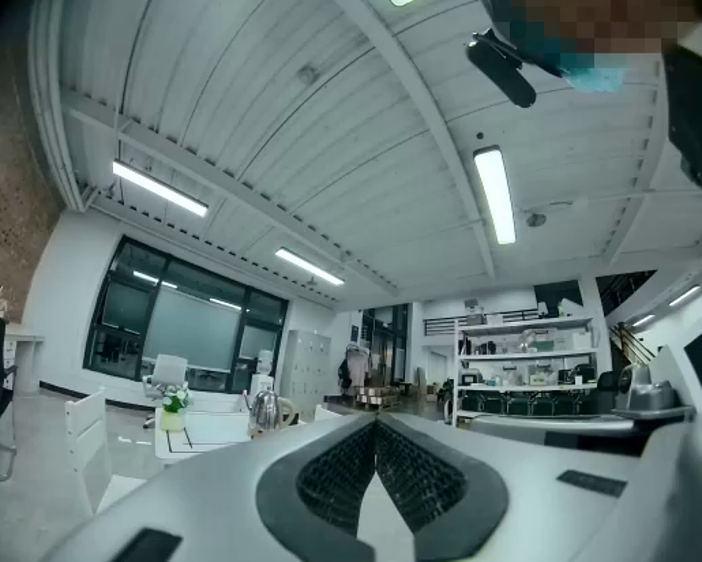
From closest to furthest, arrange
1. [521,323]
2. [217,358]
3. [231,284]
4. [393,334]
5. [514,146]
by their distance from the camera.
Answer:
[514,146]
[521,323]
[217,358]
[231,284]
[393,334]

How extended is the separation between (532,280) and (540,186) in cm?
183.2

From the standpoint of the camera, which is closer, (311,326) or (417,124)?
(417,124)

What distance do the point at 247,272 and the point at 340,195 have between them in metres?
2.639

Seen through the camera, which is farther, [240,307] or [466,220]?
[240,307]

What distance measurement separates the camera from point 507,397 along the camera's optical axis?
1.942 metres

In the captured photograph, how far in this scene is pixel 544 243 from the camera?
2.110 metres

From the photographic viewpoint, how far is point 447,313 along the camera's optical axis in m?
7.048

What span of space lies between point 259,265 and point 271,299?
932 mm

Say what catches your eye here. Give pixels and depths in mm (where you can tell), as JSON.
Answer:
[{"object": "potted plant", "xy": [176, 405]}, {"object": "white table", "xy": [205, 431], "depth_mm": 671}, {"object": "small metal electric kettle", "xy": [266, 408], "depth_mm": 770}]

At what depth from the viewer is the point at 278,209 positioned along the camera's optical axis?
246.2 centimetres

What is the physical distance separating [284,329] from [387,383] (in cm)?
435.4

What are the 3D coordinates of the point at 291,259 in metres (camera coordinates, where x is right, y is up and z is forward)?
(-0.832, 0.301, 2.863)

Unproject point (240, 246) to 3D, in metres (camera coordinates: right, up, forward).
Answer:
(-1.913, 0.634, 3.441)

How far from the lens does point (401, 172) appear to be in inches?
71.81

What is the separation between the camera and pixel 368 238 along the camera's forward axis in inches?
111.94

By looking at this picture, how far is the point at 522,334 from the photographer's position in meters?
2.152

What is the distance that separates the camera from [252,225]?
287.5cm
